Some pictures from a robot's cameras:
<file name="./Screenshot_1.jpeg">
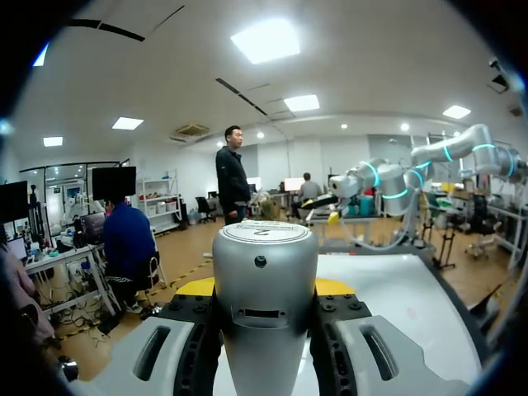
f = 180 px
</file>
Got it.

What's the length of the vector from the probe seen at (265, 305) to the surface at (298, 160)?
5.12m

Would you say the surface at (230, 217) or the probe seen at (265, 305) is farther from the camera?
the surface at (230, 217)

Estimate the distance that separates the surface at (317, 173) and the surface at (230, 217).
3.63m

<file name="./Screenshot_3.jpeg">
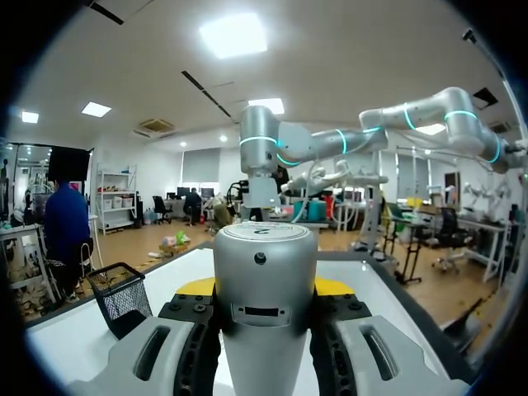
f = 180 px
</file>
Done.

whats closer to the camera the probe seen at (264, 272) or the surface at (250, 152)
the probe seen at (264, 272)

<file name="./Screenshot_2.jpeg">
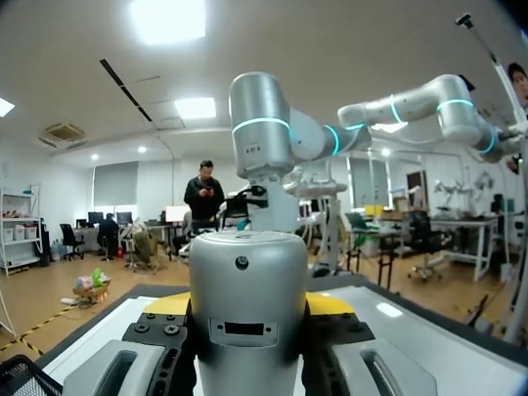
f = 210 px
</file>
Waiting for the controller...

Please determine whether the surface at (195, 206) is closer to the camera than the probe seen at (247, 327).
no

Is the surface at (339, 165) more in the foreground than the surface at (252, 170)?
no

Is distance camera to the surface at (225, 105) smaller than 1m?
no

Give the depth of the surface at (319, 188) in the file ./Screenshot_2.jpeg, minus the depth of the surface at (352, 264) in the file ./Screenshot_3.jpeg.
1.38m

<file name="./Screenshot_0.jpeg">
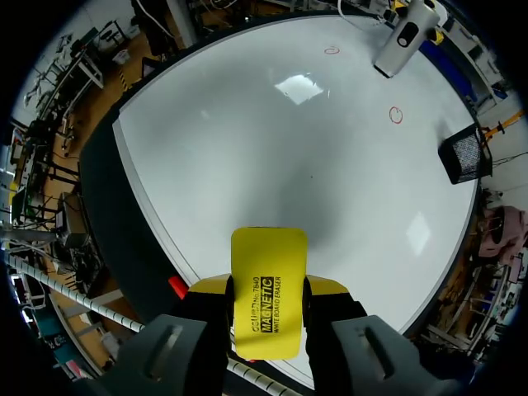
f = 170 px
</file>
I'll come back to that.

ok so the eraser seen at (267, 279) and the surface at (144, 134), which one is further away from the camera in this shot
the surface at (144, 134)

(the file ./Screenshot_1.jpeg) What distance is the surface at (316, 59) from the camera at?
1.55m

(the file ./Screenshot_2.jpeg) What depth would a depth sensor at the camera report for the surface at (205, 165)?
2.82m

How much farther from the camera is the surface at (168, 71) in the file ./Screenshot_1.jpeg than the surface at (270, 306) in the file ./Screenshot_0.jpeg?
1.34m

